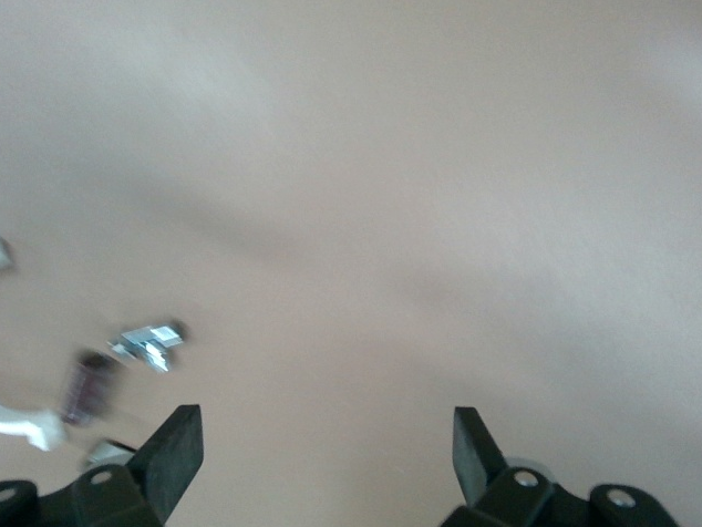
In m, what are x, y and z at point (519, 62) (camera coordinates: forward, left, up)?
(0.347, -0.137, 0.163)

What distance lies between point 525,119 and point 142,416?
1.449 ft

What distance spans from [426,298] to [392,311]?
0.033 metres

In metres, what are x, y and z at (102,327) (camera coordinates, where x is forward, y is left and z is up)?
(0.397, 0.231, -0.059)

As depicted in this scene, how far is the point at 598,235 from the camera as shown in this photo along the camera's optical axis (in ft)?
1.211

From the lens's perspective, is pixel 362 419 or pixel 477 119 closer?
pixel 477 119

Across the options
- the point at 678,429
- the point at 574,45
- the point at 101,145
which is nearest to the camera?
the point at 574,45

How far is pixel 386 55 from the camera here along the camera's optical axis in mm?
349

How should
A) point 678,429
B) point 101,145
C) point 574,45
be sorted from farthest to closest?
point 678,429, point 101,145, point 574,45

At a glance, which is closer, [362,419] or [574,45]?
[574,45]

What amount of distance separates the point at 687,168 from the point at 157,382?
1.663 ft

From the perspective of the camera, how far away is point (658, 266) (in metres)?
0.372

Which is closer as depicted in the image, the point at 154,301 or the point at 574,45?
the point at 574,45

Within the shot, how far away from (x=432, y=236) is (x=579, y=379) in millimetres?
194

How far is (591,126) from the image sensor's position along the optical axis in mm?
354

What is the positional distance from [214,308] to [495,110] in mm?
298

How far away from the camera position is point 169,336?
0.379 meters

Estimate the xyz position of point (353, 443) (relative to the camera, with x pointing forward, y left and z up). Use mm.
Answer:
(410, -3, -173)

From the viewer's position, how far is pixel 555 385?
0.394 m

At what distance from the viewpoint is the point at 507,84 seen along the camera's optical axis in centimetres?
35.0

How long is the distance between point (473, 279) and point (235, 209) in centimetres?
21.8

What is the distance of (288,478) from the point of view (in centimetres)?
41.9

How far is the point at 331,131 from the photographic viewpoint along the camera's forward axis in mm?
361
